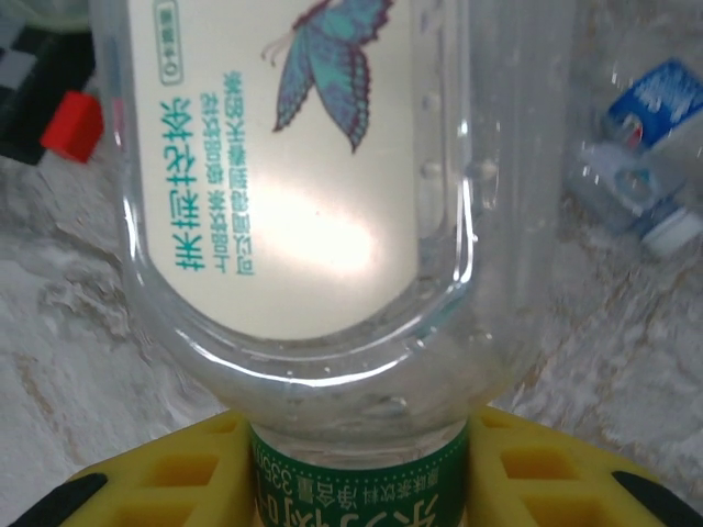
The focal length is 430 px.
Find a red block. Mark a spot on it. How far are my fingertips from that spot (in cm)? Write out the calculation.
Where the fingertips would meet: pixel (357, 426), depth ~ 9.3 cm
Red block: pixel (74, 131), depth ~ 40.1 cm
Ahead = object depth - fingertip depth = 40.1 - 9.3 = 30.8 cm
Right of the fingertips ~ -26.5 cm
Down from the fingertips ~ -16.1 cm
Straight-line distance = sqrt(ahead**2 + right**2 + down**2) = sqrt(30.8**2 + (-26.5)**2 + (-16.1)**2) = 43.7 cm
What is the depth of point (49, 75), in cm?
41.8
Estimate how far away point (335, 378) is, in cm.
5.9
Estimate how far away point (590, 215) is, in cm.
32.7
